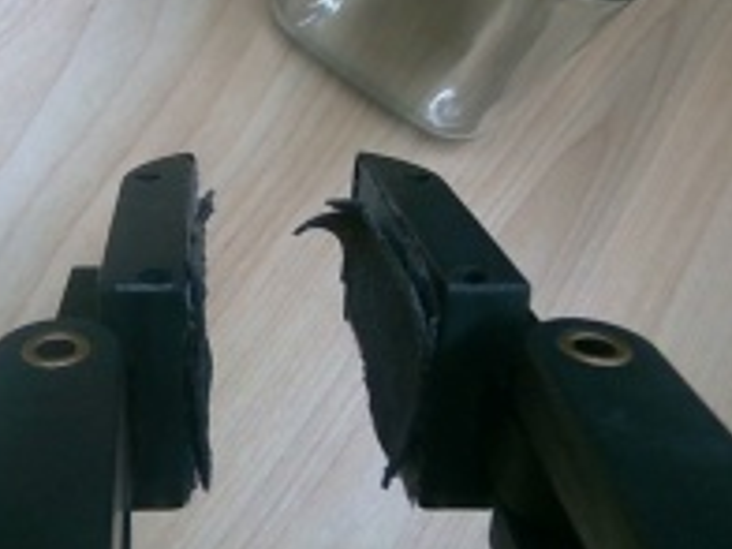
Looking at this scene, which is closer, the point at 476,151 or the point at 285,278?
the point at 285,278

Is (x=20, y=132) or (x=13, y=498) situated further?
(x=20, y=132)

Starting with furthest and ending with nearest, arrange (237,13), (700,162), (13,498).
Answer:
(700,162)
(237,13)
(13,498)

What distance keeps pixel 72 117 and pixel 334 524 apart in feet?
0.370

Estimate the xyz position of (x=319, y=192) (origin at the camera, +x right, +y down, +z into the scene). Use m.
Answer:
(-0.012, -0.021, 0.206)

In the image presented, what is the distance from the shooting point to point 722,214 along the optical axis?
0.249m

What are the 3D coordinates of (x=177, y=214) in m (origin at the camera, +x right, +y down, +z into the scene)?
(-0.021, -0.007, 0.090)

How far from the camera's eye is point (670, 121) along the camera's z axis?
25.4 cm

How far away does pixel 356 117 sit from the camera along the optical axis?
216 millimetres

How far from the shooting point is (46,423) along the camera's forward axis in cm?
6.2

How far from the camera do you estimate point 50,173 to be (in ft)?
0.595

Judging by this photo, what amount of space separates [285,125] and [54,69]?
6.0cm

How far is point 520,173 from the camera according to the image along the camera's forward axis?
22.9 centimetres

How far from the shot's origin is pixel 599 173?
0.782 feet

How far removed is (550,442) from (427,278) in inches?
0.81

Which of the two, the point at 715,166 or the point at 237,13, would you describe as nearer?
the point at 237,13

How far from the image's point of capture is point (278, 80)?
0.211 meters

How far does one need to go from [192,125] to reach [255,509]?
93mm

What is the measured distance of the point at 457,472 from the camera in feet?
0.291

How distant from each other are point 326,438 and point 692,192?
0.432 ft

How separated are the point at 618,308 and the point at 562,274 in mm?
17

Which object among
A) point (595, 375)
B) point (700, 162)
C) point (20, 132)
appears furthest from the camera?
point (700, 162)

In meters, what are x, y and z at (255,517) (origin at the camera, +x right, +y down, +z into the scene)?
(-0.024, 0.052, 0.175)
